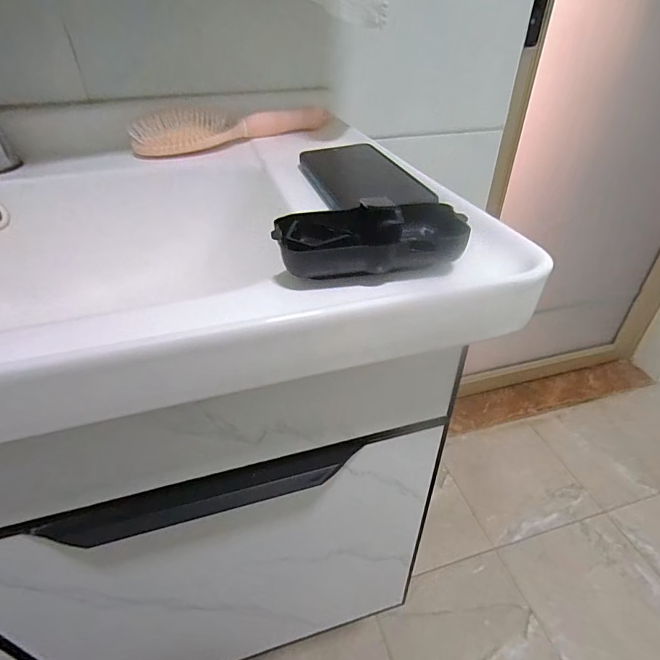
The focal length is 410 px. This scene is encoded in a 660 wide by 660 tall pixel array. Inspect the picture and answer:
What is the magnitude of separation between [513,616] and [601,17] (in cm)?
123.8

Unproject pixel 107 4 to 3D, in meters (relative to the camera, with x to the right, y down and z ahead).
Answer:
(-0.242, -0.353, 0.449)

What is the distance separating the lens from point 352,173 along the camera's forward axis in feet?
1.755

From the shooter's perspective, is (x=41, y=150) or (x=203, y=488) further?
(x=41, y=150)

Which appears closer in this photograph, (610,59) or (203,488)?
(203,488)

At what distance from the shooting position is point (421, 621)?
783 millimetres

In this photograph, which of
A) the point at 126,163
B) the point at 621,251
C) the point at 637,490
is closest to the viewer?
the point at 126,163

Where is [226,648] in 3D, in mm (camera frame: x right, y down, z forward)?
(-114, 350, 454)

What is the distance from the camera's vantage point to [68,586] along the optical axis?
1.029ft

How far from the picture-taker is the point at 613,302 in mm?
1152

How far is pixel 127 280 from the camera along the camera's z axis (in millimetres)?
511

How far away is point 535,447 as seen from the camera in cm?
106.2

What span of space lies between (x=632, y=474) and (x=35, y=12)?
1378 mm

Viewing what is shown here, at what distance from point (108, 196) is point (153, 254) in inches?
3.02

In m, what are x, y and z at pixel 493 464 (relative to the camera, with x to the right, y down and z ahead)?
(0.415, 0.341, 1.048)

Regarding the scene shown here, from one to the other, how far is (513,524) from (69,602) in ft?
2.879

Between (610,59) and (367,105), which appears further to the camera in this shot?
(610,59)

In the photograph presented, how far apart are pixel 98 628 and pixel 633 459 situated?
118.4 cm

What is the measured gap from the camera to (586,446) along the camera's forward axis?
108.0 cm

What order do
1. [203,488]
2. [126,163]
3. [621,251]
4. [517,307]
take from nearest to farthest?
[517,307]
[203,488]
[126,163]
[621,251]

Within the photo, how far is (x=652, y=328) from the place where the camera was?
119.5 centimetres

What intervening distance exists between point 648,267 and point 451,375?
3.648 ft

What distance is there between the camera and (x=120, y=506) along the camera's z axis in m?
0.274
